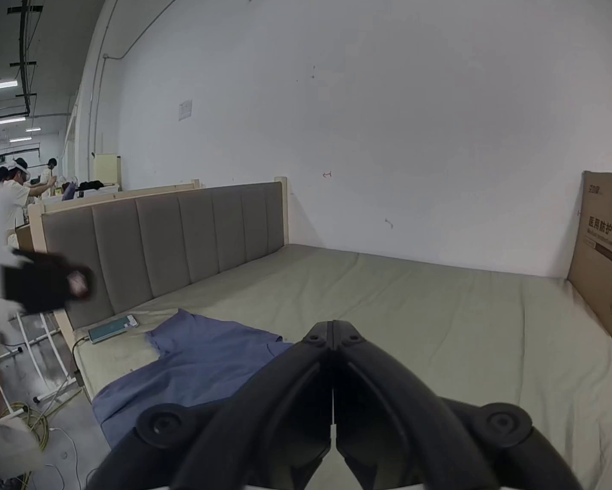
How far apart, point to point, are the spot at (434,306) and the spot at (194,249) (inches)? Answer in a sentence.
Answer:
In the real scene, the spot at (434,306) and the spot at (194,249) are separated by 34.3 inches, point to point.
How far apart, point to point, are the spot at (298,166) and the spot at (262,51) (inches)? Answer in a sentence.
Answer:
In the real scene, the spot at (298,166) and the spot at (262,51) are separated by 32.9 inches, point to point.
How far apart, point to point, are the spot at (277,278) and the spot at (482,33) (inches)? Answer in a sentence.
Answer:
In the real scene, the spot at (277,278) and the spot at (482,33) are separated by 55.9 inches, point to point.
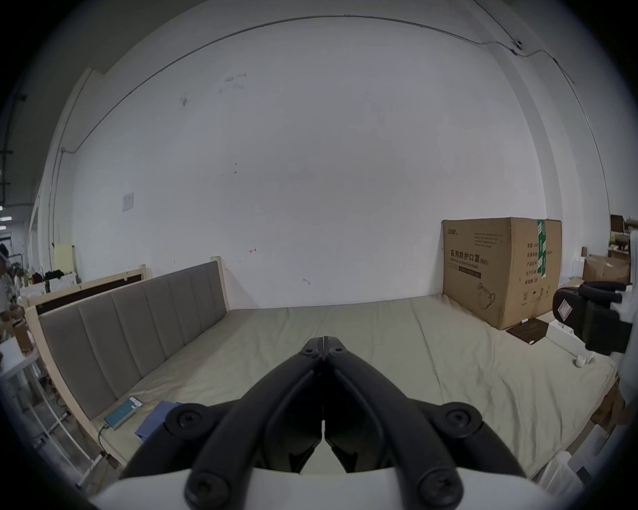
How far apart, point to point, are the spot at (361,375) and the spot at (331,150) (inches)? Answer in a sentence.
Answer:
In the real scene, the spot at (361,375) and the spot at (331,150) are separated by 50.4 inches, point to point.
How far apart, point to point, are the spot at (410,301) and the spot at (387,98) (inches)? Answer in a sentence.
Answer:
In the real scene, the spot at (410,301) and the spot at (387,98) are separated by 55.2 inches, point to point.
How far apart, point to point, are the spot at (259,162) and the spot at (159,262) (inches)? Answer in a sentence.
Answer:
In the real scene, the spot at (259,162) and the spot at (159,262) are separated by 46.0 inches, point to point.
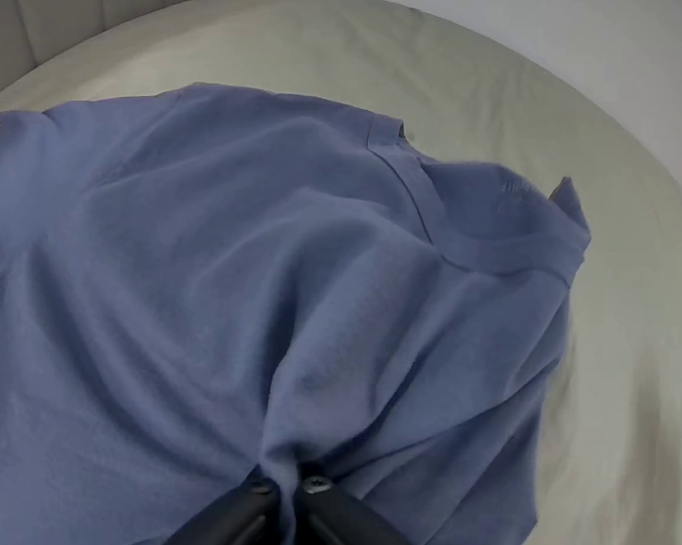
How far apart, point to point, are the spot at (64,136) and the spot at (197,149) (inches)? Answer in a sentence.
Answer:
In the real scene, the spot at (64,136) and the spot at (197,149) are separated by 4.2 inches, point to point.
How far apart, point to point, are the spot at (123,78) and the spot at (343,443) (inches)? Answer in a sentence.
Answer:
In the real scene, the spot at (123,78) and the spot at (343,443) are separated by 13.3 inches, point to point.
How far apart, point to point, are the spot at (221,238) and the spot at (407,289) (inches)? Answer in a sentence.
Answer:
In the real scene, the spot at (221,238) and the spot at (407,289) are separated by 3.0 inches, point to point.
